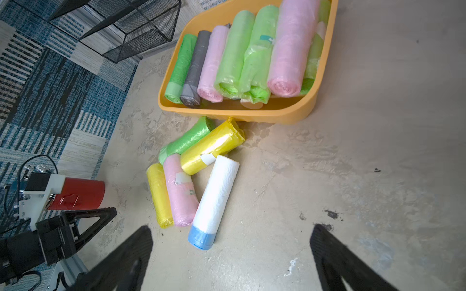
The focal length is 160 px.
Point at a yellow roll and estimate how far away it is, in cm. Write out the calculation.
Position in the image: (156, 176)
Edge pixels: (153, 164), (166, 227)
Apparent span = √((166 − 153)² + (227 − 164)²) = 64 px
True span ≈ 13.5 cm
Distance = focal length × true span ÷ apparent span = 160 × 13.5 ÷ 64 = 33.8 cm
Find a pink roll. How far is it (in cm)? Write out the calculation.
Position in the image: (298, 16)
Edge pixels: (274, 44), (308, 49)
Apparent span = √((308 − 274)² + (49 − 44)²) = 34 px
True span ≈ 4.7 cm
Distance = focal length × true span ÷ apparent span = 160 × 4.7 ÷ 34 = 22.1 cm
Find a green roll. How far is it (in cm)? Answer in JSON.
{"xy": [173, 90], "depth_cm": 35.2}
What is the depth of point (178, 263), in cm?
32.1
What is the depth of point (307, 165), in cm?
25.2
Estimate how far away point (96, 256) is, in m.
0.47
